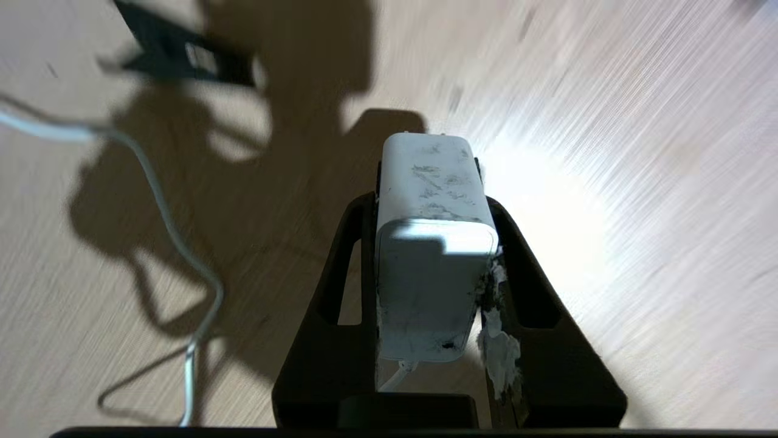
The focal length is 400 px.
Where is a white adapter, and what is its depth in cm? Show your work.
Position in the image: (436, 235)
Edge pixels: (375, 245), (494, 252)
Apparent span = √((494 - 375)² + (252 - 245)²) = 119 px
Actual span ≈ 2.8 cm
Distance from the camera = focal length × actual span / apparent span = 400 × 2.8 / 119 = 9.4 cm
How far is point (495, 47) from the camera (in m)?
0.17
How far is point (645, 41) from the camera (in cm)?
15.9
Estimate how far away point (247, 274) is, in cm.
20.0
